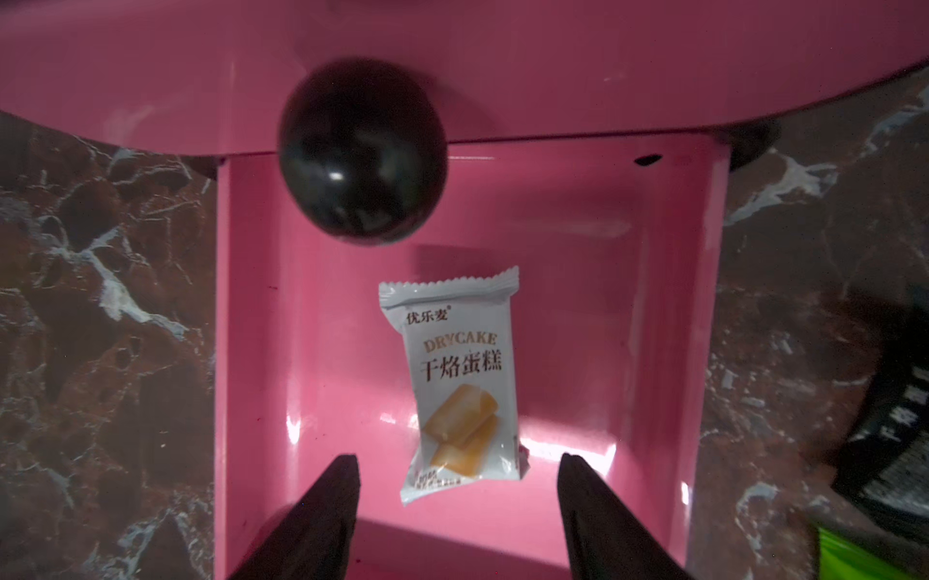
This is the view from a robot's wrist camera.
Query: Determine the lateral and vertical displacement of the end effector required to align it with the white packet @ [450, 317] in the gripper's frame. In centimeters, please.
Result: left by 0.3 and up by 2.5
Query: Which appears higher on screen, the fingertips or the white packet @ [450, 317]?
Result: the white packet @ [450, 317]
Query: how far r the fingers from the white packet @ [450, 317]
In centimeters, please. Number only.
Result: 4.7
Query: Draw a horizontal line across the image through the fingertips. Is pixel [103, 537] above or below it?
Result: below
